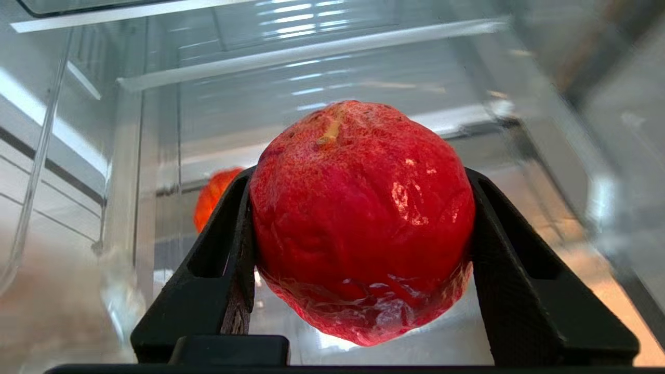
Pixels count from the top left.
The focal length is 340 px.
Prompt: Need depth of the spot at x=631, y=244 from the camera.
Options: 30.6 centimeters | 18.7 centimeters | 50.1 centimeters
Response: 30.6 centimeters

Prompt: Distance of the spot at x=646, y=188 from the lens?
Options: 28.3 centimeters | 55.5 centimeters | 7.3 centimeters | 14.4 centimeters
Response: 28.3 centimeters

Prompt: Give me the range from the camera to the spot at x=628, y=253.
Options: 15.6 centimeters | 123.0 centimeters | 61.7 centimeters | 31.0 centimeters
Response: 31.0 centimeters

